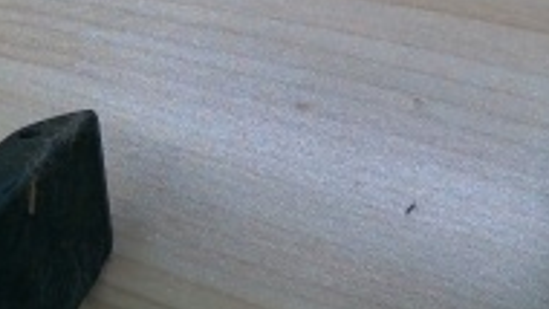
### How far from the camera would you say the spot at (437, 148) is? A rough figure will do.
~10 centimetres

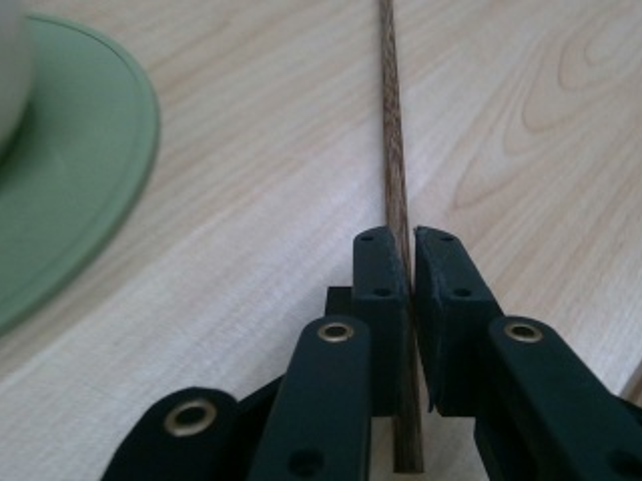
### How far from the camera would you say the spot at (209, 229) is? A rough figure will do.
~13 centimetres

